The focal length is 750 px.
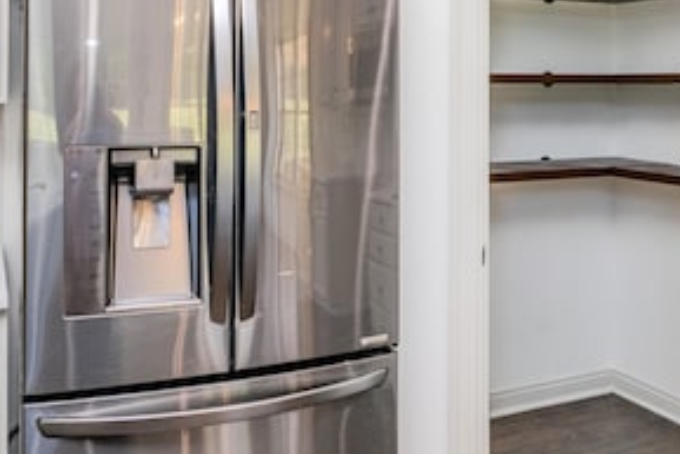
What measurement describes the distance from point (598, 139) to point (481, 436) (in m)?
1.83

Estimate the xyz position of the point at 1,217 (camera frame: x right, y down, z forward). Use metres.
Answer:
(-1.09, -0.04, 2.49)

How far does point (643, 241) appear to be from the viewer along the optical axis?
11.4 ft

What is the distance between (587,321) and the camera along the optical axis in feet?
11.9

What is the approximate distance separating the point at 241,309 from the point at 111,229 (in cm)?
36

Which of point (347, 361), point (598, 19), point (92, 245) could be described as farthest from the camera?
point (598, 19)

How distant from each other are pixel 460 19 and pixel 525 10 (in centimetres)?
133

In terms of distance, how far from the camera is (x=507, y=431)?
335cm

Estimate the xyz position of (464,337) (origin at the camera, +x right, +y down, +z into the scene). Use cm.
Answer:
(38, 33, 227)

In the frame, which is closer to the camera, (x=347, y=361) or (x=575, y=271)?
(x=347, y=361)

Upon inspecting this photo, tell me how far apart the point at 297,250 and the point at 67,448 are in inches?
27.0

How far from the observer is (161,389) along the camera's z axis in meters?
1.85

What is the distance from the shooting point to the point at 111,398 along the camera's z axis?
1.81 meters

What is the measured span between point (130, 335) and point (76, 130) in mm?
486

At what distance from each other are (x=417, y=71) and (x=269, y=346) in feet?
2.99

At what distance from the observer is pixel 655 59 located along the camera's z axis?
334 cm

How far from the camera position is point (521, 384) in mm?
3510

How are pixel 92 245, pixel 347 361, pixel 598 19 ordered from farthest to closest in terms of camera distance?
pixel 598 19, pixel 347 361, pixel 92 245

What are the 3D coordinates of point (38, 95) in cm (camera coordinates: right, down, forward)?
(-66, -29, 167)

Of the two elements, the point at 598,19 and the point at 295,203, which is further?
the point at 598,19

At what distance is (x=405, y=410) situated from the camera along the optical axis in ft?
7.62

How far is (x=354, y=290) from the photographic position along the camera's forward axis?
2011 mm
